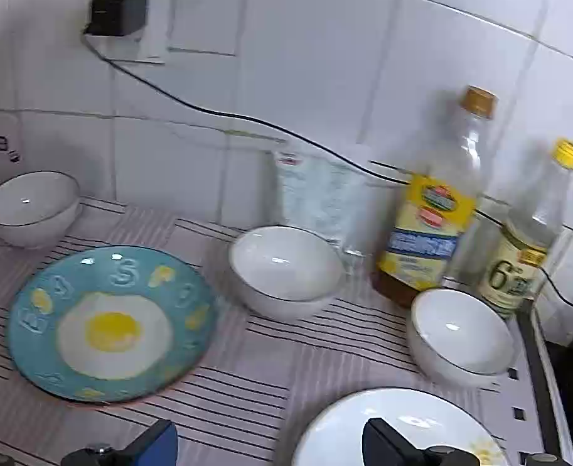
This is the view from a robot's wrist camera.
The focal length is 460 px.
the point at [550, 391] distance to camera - 18.5 inches
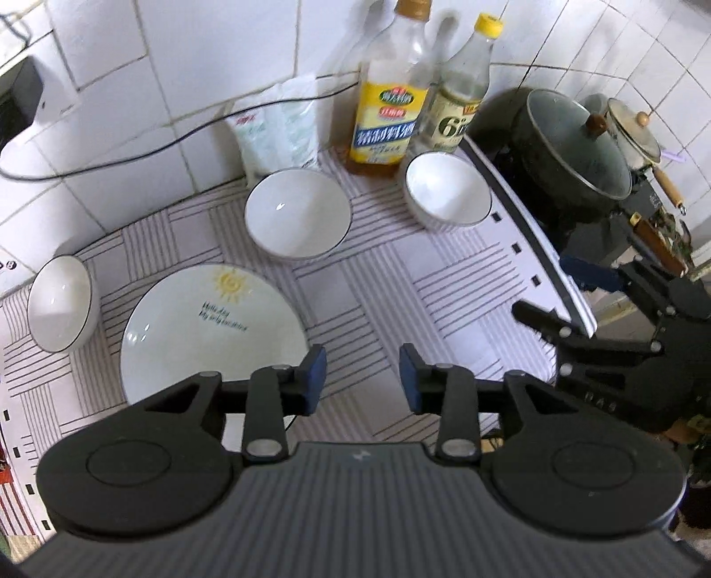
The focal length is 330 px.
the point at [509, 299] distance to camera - 16.6 inches
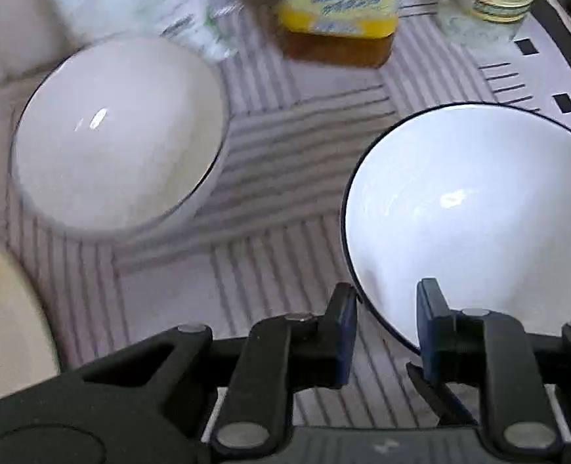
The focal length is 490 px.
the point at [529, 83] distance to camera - 11.9 inches
